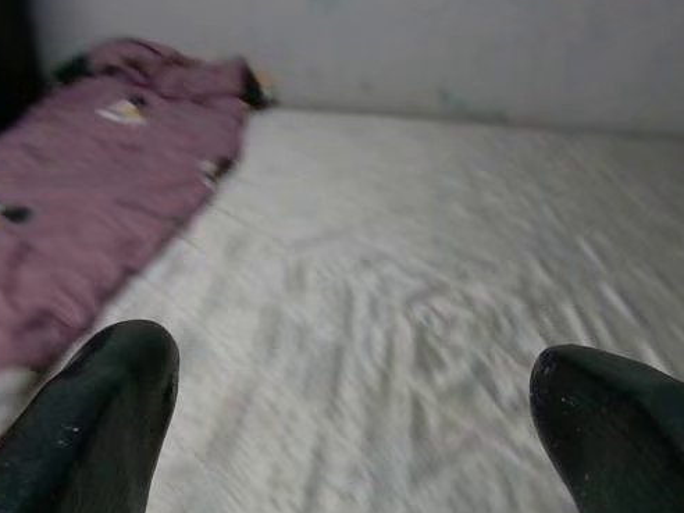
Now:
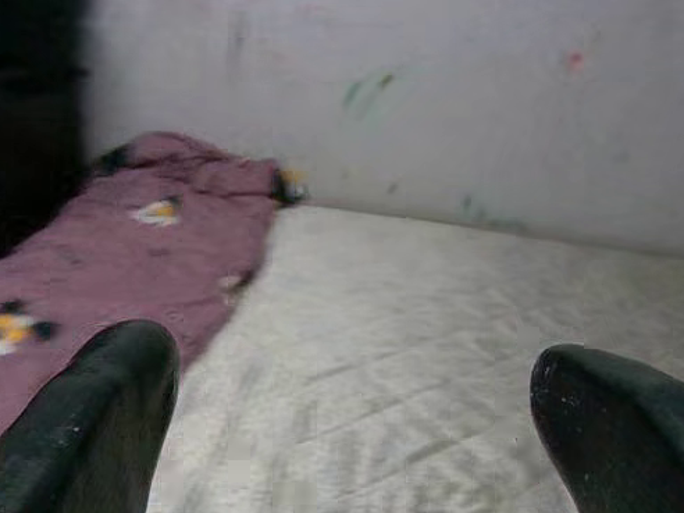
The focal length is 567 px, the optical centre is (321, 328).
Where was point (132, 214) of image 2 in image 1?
[98, 116]
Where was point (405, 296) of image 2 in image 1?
[388, 178]
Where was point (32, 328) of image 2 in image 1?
[2, 215]
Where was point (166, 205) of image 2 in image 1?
[133, 107]
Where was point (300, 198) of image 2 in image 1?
[272, 101]
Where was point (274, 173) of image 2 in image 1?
[243, 71]
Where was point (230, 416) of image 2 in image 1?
[219, 279]
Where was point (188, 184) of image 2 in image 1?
[154, 89]
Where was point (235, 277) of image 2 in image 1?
[212, 165]
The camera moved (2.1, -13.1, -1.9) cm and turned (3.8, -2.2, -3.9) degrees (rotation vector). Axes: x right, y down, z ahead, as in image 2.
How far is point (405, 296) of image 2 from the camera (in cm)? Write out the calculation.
In image 1: (388, 178)
Lens distortion: small
With the camera's turn undone = (388, 178) rotated by (-3.8, 2.2, 3.9) degrees = (418, 222)
Shift in y = 222 - 296 = -74 px
Pixels from centre = 222 - 328 = -106 px
Depth = (focal length × move down - pixels from centre × move ahead) / shift = (567 × (-13.1) - (-106) × (-1.9)) / (-74) = (-7427.7 - 201.4) / (-74) = -7629.1 / (-74) = 103.1 cm
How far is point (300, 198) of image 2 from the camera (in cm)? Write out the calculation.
In image 1: (272, 101)
Lens distortion: small
With the camera's turn undone = (272, 101) rotated by (-3.8, 2.2, 3.9) degrees = (309, 142)
Shift in y = 142 - 198 = -56 px
Pixels from centre = 142 - 328 = -186 px
Depth = (focal length × move down - pixels from centre × move ahead) / shift = (567 × (-13.1) - (-186) × (-1.9)) / (-56) = (-7427.7 - 353.4) / (-56) = -7781.1 / (-56) = 138.9 cm
